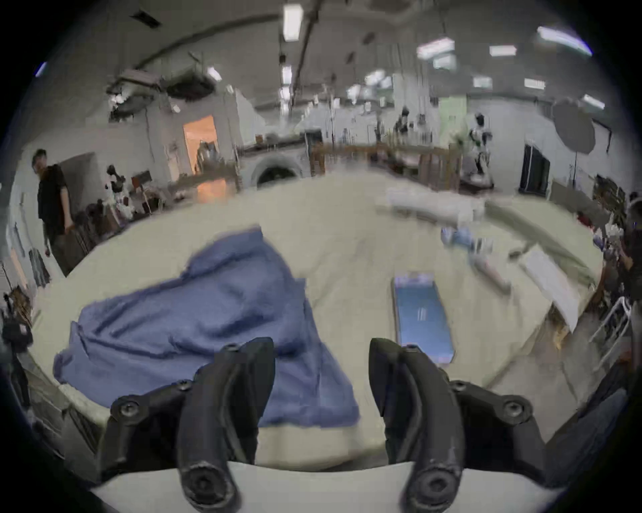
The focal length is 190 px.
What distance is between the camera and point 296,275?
33.9cm

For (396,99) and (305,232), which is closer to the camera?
(305,232)

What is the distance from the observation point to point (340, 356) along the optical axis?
0.21 meters

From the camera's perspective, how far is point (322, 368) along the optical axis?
0.19 meters

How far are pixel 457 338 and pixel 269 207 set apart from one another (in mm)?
670

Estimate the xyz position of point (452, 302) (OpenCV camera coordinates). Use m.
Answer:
(0.197, 0.069, 0.236)

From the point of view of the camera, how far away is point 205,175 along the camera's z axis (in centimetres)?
139.6

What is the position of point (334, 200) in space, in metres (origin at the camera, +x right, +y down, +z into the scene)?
(0.049, -0.199, 0.653)

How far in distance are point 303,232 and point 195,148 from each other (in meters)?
6.95

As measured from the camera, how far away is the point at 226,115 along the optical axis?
4.48m

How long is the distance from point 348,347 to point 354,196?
22.55 inches

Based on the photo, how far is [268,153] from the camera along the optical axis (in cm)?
135.8

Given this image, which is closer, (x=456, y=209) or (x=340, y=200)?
(x=456, y=209)

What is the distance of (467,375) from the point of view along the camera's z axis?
0.15 m

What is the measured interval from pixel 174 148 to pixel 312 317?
7230 millimetres

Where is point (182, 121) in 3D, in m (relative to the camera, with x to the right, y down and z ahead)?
(-4.566, -4.472, 4.086)

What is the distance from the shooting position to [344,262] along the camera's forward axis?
353mm

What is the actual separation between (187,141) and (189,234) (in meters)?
6.83

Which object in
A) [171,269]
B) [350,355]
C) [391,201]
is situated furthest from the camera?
[391,201]

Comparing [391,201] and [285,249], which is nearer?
[285,249]

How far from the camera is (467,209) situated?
457 mm

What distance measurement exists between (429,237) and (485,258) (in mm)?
143

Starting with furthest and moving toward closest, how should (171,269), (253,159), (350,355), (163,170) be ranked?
(163,170) > (253,159) > (171,269) > (350,355)
